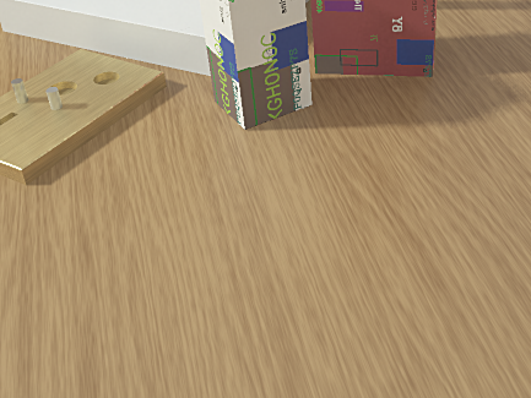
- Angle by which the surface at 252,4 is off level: 90 deg
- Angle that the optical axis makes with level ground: 37 deg
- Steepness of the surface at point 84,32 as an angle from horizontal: 90 deg
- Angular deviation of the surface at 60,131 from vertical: 90 deg
